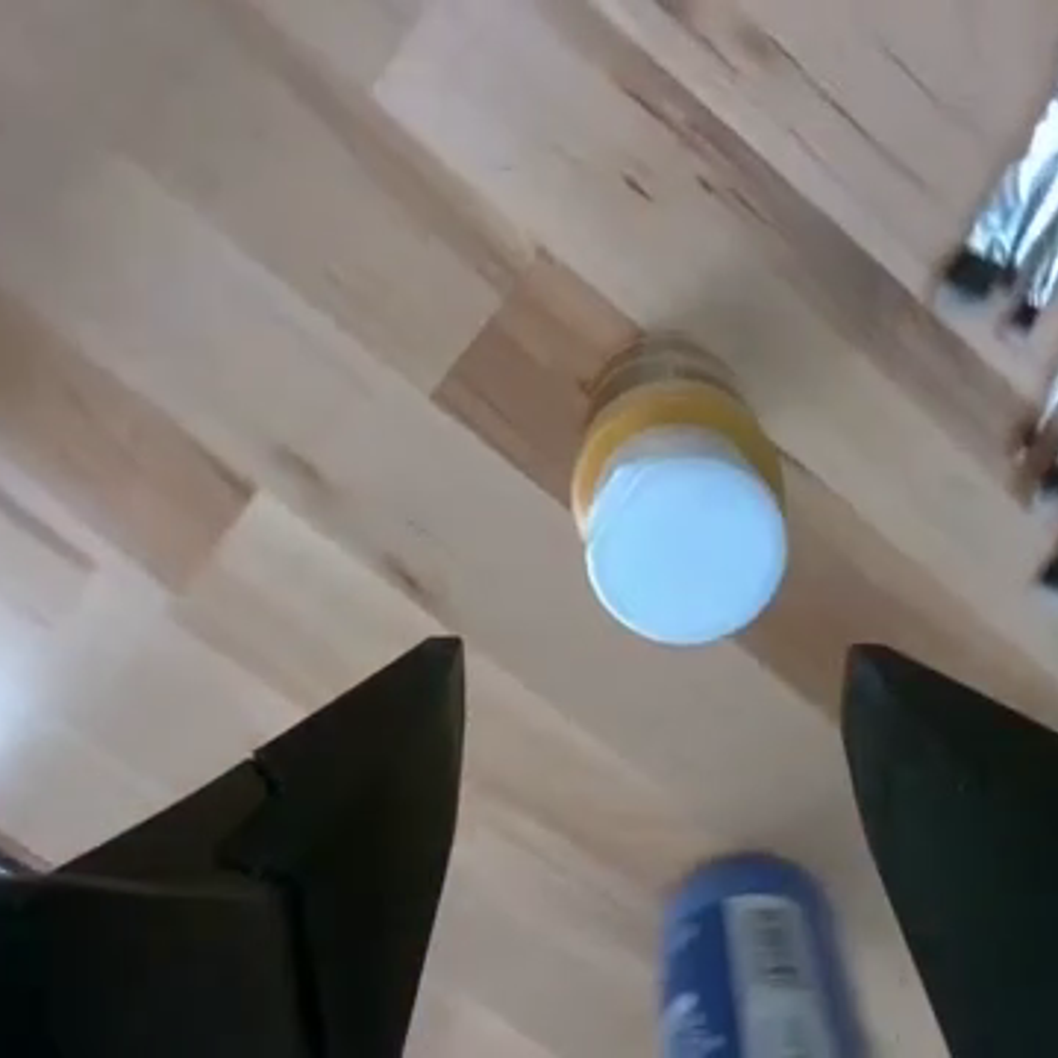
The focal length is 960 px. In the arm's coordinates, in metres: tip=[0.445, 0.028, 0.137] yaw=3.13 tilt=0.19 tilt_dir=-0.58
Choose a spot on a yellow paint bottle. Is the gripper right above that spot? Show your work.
Yellow paint bottle: at (677, 489)
Spot straight below the gripper: (678, 631)
Offset right in the image: about 0.000 m
Offset up in the image: about 0.020 m
Image right, in the arm's axes = (cos(yaw), sin(yaw)) = (cos(3.13), sin(3.13)) = (-1.000, 0.012)
Image up, in the arm's axes = (-sin(yaw), cos(yaw)) = (-0.012, -1.000)
Move = offset right * image right + offset up * image up = 0.000 * (-1.000, 0.012) + 0.020 * (-0.012, -1.000) = (0.000, -0.020) m
New position = tip + move = (0.445, 0.028) + (0.000, -0.020) = (0.445, 0.008) m
Length of the move = sqrt(0.000^2 + (-0.020)^2) = 0.02000 m
Lined up (within 0.02 m)? 0.02000 >= 0.02, so no
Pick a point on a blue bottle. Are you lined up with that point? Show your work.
Blue bottle: at (756, 988)
Spot straight below the gripper: (678, 631)
Offset right in the image: about 0.016 m
Offset up in the image: about -0.106 m
Image right, in the arm's axes = (cos(yaw), sin(yaw)) = (cos(3.13), sin(3.13)) = (-1.000, 0.012)
Image up, in the arm's axes = (-sin(yaw), cos(yaw)) = (-0.012, -1.000)
Move = offset right * image right + offset up * image up = 0.016 * (-1.000, 0.012) + (-0.106) * (-0.012, -1.000) = (-0.015, 0.106) m
New position = tip + move = (0.445, 0.028) + (-0.015, 0.106) = (0.430, 0.134) m
Length of the move = sqrt((-0.015)^2 + 0.106^2) = 0.107 m
Lined up (within 0.02 m)? 0.107 >= 0.02, so no
